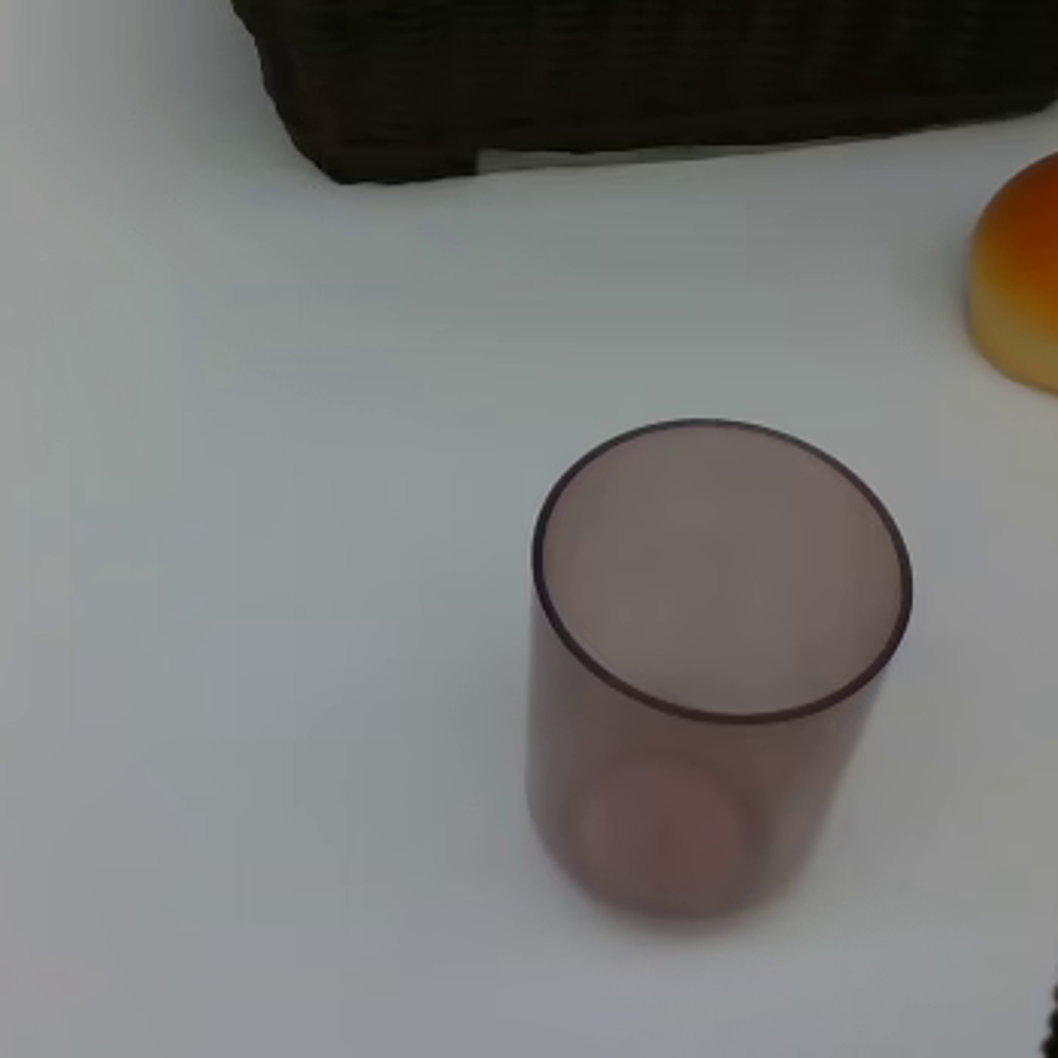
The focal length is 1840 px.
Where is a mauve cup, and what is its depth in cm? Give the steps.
Pixel: (719, 568)
Opposite edges: (713, 915), (726, 424)
Size in pixels = √((726 − 713)² + (915 − 424)²) = 491 px
Real size ≈ 10.1 cm
Depth = focal length × real size / size in pixels = 1840 × 10.1 / 491 = 37.8 cm
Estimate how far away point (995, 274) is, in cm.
47.6
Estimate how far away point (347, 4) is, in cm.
46.9
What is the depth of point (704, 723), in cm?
31.8
